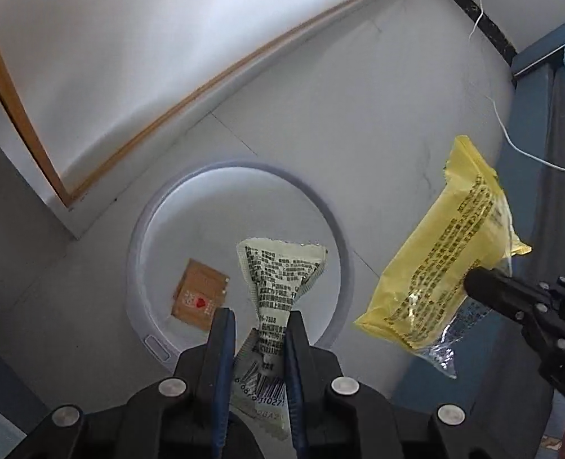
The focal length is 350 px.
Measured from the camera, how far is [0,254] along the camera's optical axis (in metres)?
0.358

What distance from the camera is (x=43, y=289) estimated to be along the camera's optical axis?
0.375m

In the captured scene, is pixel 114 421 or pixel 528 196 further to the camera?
pixel 528 196

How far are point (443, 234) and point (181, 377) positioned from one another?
136 millimetres

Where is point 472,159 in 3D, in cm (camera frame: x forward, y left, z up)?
(15.3, -9.6, 3.5)

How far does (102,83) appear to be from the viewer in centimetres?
21.2

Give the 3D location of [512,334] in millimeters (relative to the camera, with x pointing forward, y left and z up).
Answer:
(429, -357, -156)

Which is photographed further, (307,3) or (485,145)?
(485,145)

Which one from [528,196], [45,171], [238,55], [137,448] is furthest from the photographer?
[528,196]

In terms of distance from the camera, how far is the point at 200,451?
58 millimetres

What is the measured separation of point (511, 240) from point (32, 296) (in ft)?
1.653

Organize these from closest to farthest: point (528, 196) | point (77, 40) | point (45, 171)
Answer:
point (77, 40) < point (45, 171) < point (528, 196)

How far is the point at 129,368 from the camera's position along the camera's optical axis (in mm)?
402

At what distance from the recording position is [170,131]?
42.0 centimetres

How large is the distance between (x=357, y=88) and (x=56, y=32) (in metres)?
0.635

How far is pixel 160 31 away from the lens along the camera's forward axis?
0.220 meters

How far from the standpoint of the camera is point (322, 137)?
0.602m

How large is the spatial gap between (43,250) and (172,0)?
364 mm

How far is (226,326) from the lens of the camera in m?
0.103

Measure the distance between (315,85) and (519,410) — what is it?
2.097ft

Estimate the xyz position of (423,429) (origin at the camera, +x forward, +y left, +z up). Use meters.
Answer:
(0.063, -0.032, -0.044)

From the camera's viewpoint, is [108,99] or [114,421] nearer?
[114,421]

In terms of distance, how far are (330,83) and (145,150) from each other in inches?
16.36
